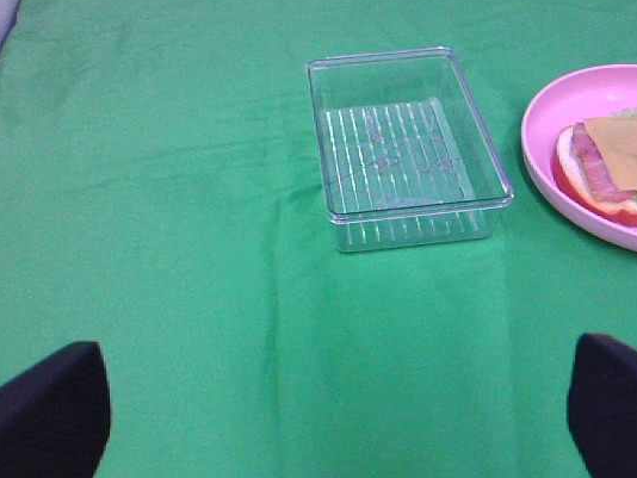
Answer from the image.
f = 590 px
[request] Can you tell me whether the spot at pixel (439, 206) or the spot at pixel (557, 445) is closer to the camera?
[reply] The spot at pixel (557, 445)
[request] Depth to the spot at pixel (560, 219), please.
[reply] 459 mm
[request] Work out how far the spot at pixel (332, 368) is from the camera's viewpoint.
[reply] 390 mm
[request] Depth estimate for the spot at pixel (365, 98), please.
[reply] 555 mm
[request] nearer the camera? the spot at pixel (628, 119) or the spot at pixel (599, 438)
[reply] The spot at pixel (599, 438)
